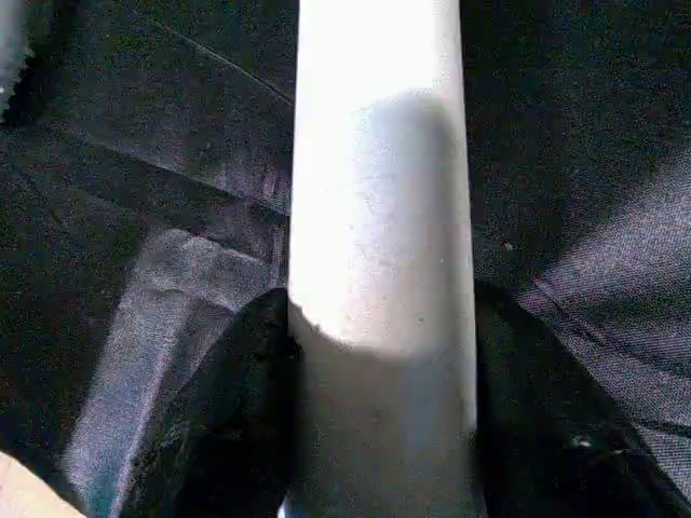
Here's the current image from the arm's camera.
Q: For my depth test, please say which of point x=50, y=393 and point x=389, y=131 is the farther object.
A: Point x=50, y=393
Q: Please compare point x=317, y=179 and point x=76, y=387 and say which is nearer to the camera.
A: Point x=317, y=179
Q: What depth would a depth sensor at the camera report for the leg at x=378, y=217 in centimetres? A rough figure will do.
A: About 8 cm
Q: distance camera point x=560, y=457
(Unit: centimetres) A rough figure will do.
A: About 6 cm
Q: Distance from point x=50, y=393 to the leg at x=378, y=217 in centimetres? A rough figure will do.
A: About 16 cm
Q: Could you estimate how far point x=528, y=438 is from the camera in centimetres? A rough figure will do.
A: About 7 cm
Q: I'm wondering how far point x=528, y=438 is from point x=328, y=348. (Unit: centimetres) A rough figure will do.
A: About 4 cm
Q: For this image, determine the depth of point x=328, y=348. (Unit: centimetres) A rough figure will do.
A: About 8 cm
